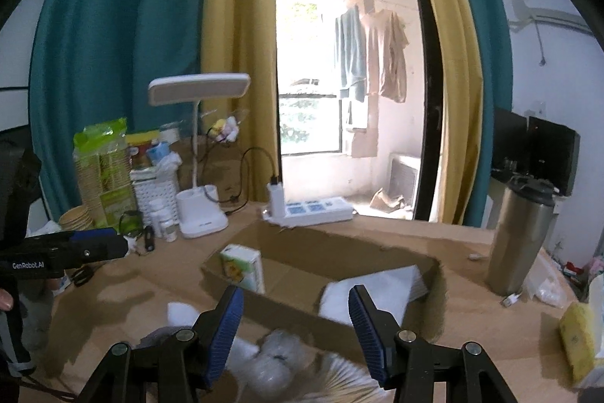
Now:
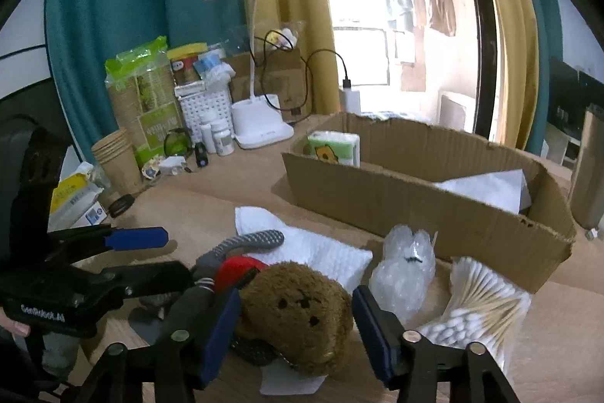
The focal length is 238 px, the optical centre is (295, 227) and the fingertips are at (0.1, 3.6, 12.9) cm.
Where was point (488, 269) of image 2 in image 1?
[348, 363]
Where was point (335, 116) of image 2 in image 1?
[252, 223]
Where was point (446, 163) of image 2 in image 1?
[342, 263]
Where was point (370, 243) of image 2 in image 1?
[262, 338]
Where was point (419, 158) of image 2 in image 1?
[319, 259]
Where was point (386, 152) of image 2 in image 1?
[292, 254]
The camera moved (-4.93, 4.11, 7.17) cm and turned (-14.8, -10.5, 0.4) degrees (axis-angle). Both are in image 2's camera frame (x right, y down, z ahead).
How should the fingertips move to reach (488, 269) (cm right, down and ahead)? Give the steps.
Match in image 1: (348, 363)
Lens distortion: too large to triangulate
Depth ~ 11.9 cm
Right of the camera ~ 13.0 cm
Down from the camera ~ 2.8 cm
Offset = (right, down, depth) - fingertips = (13.0, 2.8, 11.9) - (0.1, 3.6, 12.9) = (12.9, -0.8, -1.0) cm
Is that point where the fingertips would close? no
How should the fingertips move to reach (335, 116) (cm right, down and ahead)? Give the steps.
Match in image 1: (252, 223)
Lens distortion: too large to triangulate
Depth ~ 26.0 cm
Right of the camera ~ 4.8 cm
Down from the camera ~ -13.2 cm
Offset = (right, down, depth) - fingertips = (4.8, -13.2, 26.0) - (0.1, 3.6, 12.9) = (4.7, -16.8, 13.1) cm
Is that point where the fingertips would close? no
